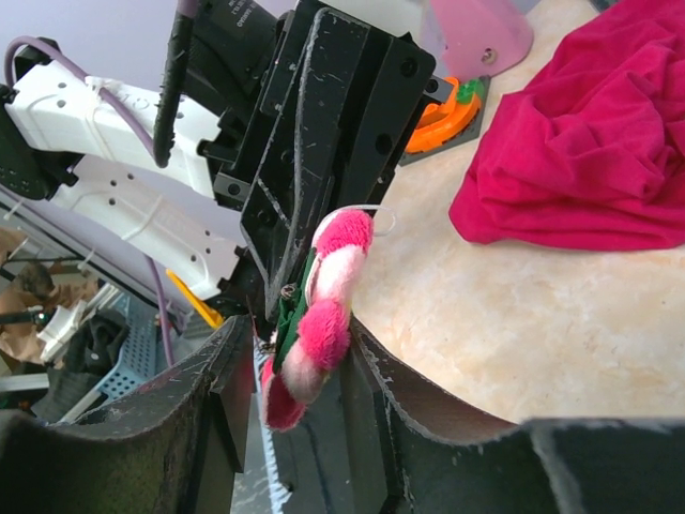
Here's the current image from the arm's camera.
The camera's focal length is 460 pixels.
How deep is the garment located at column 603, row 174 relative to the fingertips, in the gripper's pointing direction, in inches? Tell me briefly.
Still 8.1 in.
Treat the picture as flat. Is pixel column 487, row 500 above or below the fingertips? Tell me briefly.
In the picture, pixel column 487, row 500 is below the fingertips.
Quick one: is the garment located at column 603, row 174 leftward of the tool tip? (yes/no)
no
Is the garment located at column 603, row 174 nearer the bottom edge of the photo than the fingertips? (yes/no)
No.
